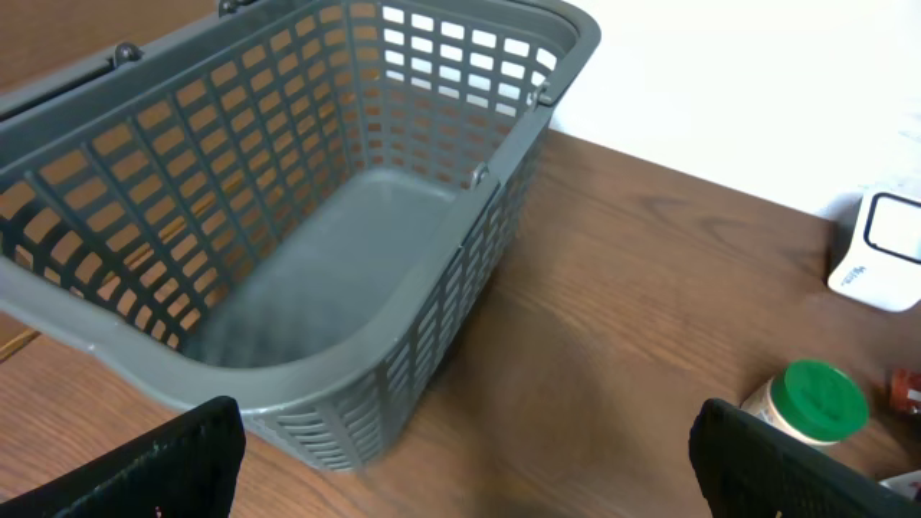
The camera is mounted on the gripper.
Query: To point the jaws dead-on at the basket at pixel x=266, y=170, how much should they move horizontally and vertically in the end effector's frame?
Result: To center the basket at pixel x=266, y=170 on the tool axis, the gripper moves 202 millimeters to the left and 56 millimeters down.
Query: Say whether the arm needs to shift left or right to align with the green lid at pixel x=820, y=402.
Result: My answer: right.
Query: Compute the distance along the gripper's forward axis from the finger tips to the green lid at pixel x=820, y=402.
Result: 227 millimeters.
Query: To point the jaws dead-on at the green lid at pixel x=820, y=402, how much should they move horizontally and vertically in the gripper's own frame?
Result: You'd move 300 millimeters to the right and 207 millimeters down.
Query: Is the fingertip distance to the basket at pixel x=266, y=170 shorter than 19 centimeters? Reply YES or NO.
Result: NO
